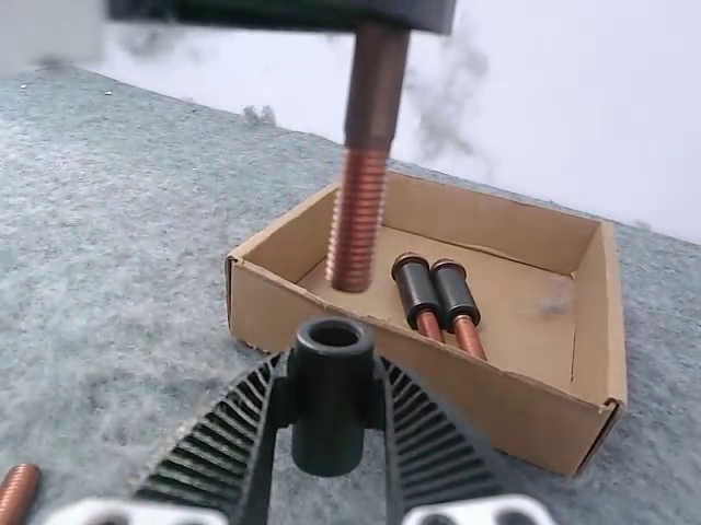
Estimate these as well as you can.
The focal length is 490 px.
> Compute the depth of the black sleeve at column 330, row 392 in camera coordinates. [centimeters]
Approx. 11.3 centimeters.
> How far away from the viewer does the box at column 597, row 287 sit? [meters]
Approx. 0.239 meters.
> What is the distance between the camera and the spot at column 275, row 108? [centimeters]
Approx. 51.3 centimeters.
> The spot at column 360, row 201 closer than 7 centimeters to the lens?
No.
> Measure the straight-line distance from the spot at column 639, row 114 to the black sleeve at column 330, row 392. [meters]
Approx. 0.355 meters.
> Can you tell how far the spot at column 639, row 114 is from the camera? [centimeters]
Approx. 36.4 centimeters.
